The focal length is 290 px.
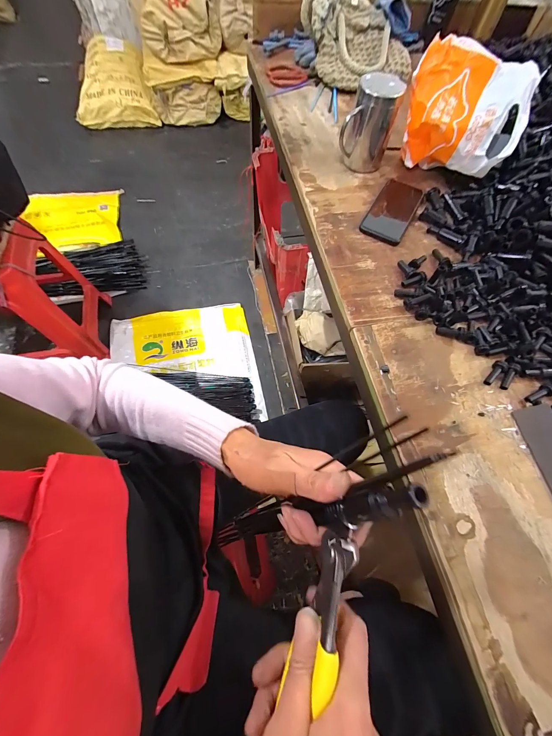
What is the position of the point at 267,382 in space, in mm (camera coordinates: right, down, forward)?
(-34, 64, 1179)

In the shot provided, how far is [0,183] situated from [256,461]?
94.5 centimetres

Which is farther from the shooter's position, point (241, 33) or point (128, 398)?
point (241, 33)

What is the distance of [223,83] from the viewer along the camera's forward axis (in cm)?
165.7

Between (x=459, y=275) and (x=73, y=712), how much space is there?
0.609 metres

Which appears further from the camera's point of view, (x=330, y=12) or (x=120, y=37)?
(x=120, y=37)

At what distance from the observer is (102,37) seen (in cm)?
172.8

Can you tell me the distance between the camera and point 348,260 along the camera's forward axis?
48.2cm

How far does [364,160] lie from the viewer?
59.1 centimetres

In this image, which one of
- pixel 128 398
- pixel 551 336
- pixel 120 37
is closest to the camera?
pixel 128 398

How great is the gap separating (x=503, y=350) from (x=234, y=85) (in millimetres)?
2069

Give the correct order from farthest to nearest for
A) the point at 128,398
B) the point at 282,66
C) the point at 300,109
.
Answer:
the point at 282,66 → the point at 300,109 → the point at 128,398

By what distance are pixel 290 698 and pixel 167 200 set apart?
189.5 centimetres

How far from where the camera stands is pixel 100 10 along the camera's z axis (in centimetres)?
167.2

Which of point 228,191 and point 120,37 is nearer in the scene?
point 228,191

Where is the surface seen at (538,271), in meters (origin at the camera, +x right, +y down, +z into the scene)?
(0.413, -0.148, 0.456)

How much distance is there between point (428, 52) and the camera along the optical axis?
0.483 metres

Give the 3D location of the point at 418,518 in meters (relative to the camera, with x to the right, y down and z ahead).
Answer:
(0.163, 0.173, 0.319)

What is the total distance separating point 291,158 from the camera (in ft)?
1.944

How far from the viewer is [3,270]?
0.795 metres

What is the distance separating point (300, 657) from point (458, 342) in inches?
16.37

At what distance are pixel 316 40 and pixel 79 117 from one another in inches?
64.74

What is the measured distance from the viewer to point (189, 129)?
6.025ft
